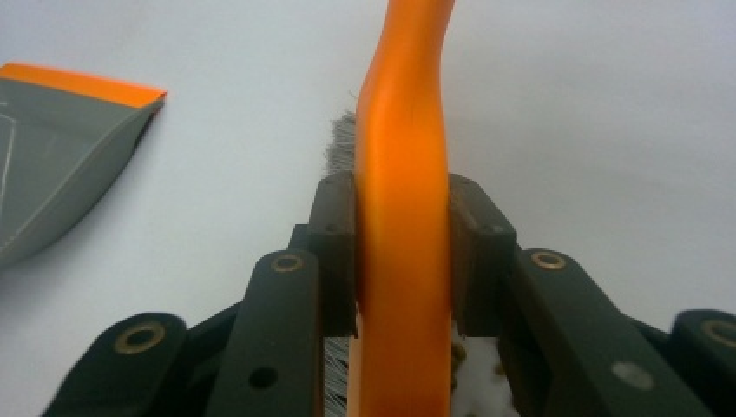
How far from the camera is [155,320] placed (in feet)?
0.205

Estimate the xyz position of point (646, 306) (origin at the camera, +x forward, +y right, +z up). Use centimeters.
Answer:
(11.6, 8.7, -3.1)

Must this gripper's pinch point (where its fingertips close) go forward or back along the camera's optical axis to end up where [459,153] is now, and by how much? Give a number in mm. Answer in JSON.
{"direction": "forward", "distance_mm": 38}

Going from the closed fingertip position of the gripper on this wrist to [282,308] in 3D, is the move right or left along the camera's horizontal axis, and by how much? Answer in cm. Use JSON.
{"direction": "left", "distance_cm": 2.3}

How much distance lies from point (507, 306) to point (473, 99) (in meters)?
0.104

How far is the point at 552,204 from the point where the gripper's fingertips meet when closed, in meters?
0.062

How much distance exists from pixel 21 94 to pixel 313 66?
0.227 metres

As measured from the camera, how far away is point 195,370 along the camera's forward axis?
0.062m

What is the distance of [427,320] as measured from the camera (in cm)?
8.6

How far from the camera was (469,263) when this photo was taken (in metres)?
0.077

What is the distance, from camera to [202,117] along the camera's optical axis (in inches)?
8.10

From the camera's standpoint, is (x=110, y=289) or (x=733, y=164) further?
(x=110, y=289)

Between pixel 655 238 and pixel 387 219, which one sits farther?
pixel 655 238

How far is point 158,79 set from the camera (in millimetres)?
227

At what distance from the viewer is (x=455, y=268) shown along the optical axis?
3.36 inches

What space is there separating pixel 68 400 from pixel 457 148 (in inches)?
5.37

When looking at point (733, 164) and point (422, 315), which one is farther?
point (733, 164)

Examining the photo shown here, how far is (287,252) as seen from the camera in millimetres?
77

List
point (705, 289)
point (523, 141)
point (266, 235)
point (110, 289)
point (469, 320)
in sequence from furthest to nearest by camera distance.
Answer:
point (110, 289) → point (266, 235) → point (523, 141) → point (705, 289) → point (469, 320)

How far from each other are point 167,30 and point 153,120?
0.065m

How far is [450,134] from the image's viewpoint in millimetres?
154

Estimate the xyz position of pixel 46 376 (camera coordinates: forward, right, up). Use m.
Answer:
(0.192, -0.164, -0.086)

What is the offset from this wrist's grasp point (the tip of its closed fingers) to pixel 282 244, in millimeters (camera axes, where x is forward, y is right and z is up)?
(54, -46, -9)

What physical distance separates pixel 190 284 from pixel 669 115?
8.09 inches

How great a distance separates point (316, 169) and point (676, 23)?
14.9 cm

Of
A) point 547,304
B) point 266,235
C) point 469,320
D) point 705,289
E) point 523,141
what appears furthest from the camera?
point 266,235

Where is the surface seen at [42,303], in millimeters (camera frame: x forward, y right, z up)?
(207, -180, -53)
